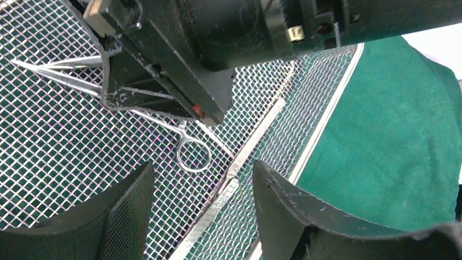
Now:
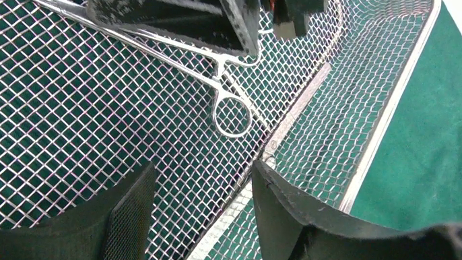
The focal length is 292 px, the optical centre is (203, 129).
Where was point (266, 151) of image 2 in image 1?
[229, 173]
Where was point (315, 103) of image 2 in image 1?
[272, 131]
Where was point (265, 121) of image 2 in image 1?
[228, 150]
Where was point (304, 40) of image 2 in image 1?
[259, 82]
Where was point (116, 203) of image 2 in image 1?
on the gripper
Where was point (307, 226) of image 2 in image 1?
on the gripper
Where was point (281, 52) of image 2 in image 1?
[239, 94]
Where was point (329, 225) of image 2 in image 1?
on the gripper
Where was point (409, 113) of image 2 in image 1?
[372, 131]
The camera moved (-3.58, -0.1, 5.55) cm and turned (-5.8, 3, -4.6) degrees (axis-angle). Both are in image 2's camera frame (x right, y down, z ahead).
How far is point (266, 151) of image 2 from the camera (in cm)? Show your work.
Same point in image 1: (229, 173)
Lens distortion: small
Corrected for the turn = (229, 173) rotated by (5.8, -3, 4.6) degrees = (211, 144)
Parallax in x = 211 - 266 = -55 px
Pixels from centre = 211 - 203 = 8 px
Depth = (focal length * move right - pixels from centre * move ahead) / parallax = (292 * (-3.58) - 8 * 5.55) / (-55) = (-1045.36 - 44.4) / (-55) = -1089.76 / (-55) = 19.8 cm
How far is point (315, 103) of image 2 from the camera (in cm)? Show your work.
Same point in image 1: (272, 131)
Lens distortion: small
Corrected for the turn = (272, 131) rotated by (5.8, -3, 4.6) degrees = (257, 106)
Parallax in x = 257 - 315 = -58 px
Pixels from centre = 257 - 203 = 54 px
Depth = (focal length * move right - pixels from centre * move ahead) / parallax = (292 * (-3.58) - 54 * 5.55) / (-58) = (-1045.36 - 299.7) / (-58) = -1345.06 / (-58) = 23.2 cm
